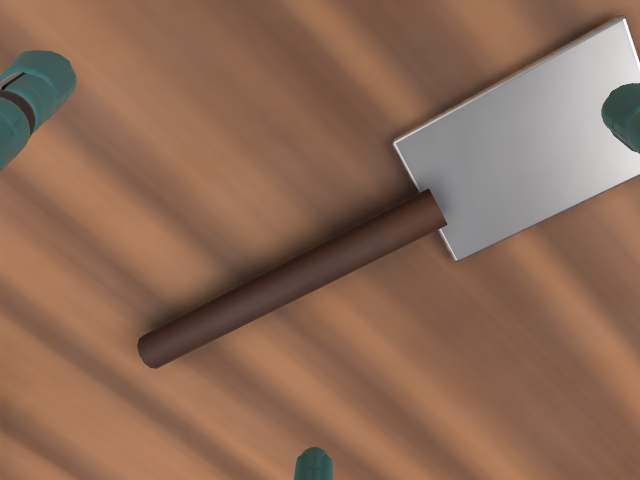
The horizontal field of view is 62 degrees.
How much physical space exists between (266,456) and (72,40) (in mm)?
209

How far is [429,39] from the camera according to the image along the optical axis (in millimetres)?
192

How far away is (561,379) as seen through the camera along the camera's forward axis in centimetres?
25.2

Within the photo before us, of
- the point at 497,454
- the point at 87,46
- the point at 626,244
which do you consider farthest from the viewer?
the point at 497,454

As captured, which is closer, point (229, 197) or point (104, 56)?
point (104, 56)

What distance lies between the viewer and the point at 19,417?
0.266 meters

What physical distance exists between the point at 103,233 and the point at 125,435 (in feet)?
0.364

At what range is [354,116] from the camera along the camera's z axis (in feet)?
0.666

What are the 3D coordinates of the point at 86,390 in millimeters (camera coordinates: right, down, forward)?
(-112, 72, 258)

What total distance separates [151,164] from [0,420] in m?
0.160

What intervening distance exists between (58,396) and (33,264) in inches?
2.82

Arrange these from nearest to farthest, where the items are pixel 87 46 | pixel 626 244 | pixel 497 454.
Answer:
1. pixel 87 46
2. pixel 626 244
3. pixel 497 454

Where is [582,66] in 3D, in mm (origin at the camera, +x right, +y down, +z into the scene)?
(93, -61, 190)

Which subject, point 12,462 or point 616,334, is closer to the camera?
point 616,334

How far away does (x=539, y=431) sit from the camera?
0.265 m

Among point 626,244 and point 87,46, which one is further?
point 626,244

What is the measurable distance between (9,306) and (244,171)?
4.93 inches

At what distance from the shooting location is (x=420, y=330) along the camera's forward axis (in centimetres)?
24.2

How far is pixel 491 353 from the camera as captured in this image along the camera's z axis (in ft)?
0.809

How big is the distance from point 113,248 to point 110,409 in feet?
0.290

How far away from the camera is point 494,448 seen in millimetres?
270

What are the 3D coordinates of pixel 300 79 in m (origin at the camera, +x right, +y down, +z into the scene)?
(-0.007, -0.059, 0.198)

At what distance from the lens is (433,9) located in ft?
0.615
